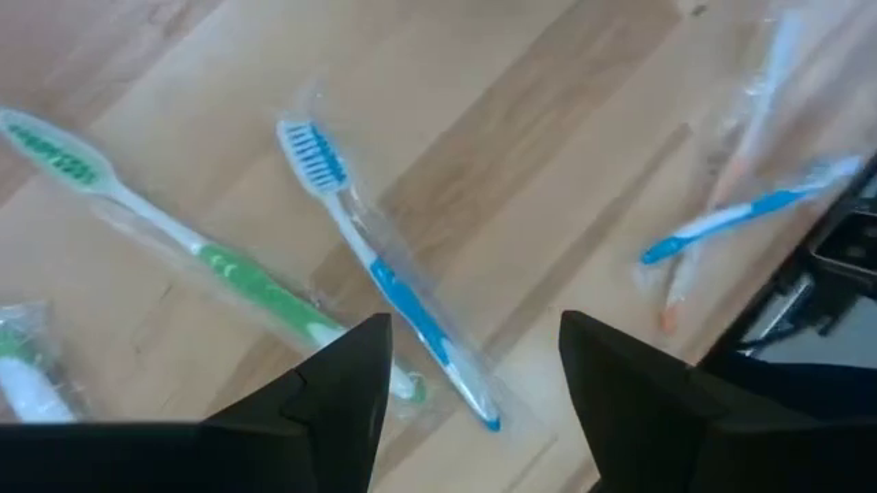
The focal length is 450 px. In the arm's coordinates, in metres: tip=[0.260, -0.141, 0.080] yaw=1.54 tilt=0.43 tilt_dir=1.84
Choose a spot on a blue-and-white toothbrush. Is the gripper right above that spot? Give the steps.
Blue-and-white toothbrush: at (735, 214)
Going straight down, the gripper lands at: (381, 252)
Gap right in the picture ≈ 0.195 m
Gap up in the picture ≈ 0.007 m
Picture right, in the arm's axes = (cos(yaw), sin(yaw)) = (cos(1.54), sin(1.54)) = (0.031, 1.000)
Picture up, in the arm's axes = (-sin(yaw), cos(yaw)) = (-1.000, 0.031)
Move = gap right × picture right + gap up × picture up = 0.195 × (0.031, 1.000) + 0.007 × (-1.000, 0.031) = (-0.001, 0.195) m
New position = tip + move = (0.260, -0.141) + (-0.001, 0.195) = (0.259, 0.054) m
Length of the move = √((-0.001)² + 0.195²) = 0.195 m
Lined up (within 0.02 m)? 0.195 ≥ 0.02, so no
